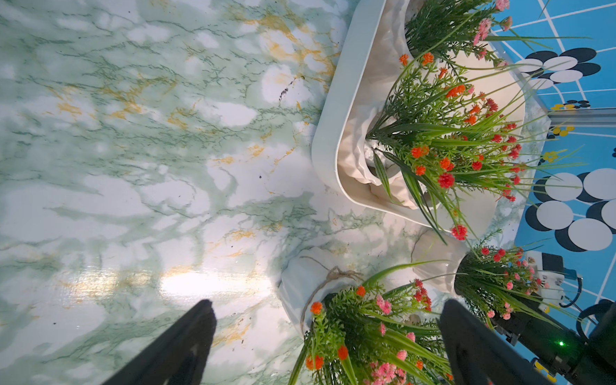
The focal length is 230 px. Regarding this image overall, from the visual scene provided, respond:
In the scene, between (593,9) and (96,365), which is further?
(593,9)

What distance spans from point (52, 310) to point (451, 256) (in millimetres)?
479

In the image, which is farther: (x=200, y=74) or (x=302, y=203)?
(x=302, y=203)

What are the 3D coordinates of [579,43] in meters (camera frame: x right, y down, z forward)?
(0.533, -0.274, 0.408)

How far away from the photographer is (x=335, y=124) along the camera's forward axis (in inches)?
9.17

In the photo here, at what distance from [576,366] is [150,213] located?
529 millimetres

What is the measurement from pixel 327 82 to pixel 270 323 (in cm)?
30.6

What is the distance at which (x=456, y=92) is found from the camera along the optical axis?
16.3cm

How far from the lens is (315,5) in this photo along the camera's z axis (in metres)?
0.260

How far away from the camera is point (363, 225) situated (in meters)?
0.371

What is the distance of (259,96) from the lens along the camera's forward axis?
0.841 feet

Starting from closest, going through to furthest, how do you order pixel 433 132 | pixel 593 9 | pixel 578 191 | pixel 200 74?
pixel 433 132
pixel 200 74
pixel 593 9
pixel 578 191

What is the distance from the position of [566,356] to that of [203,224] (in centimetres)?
48.0

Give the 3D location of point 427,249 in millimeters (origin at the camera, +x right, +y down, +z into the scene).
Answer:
(217, 95, 414)

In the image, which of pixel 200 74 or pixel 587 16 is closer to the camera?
pixel 200 74

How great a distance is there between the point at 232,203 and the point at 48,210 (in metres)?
0.141

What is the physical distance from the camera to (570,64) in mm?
464

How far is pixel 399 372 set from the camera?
8.57 inches

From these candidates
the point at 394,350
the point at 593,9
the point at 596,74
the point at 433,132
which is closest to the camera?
the point at 433,132

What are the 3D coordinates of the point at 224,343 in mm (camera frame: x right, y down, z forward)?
(-101, 172, 303)

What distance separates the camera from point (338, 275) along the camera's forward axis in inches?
10.63

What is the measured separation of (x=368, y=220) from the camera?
374 mm

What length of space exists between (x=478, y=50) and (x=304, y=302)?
0.297 metres
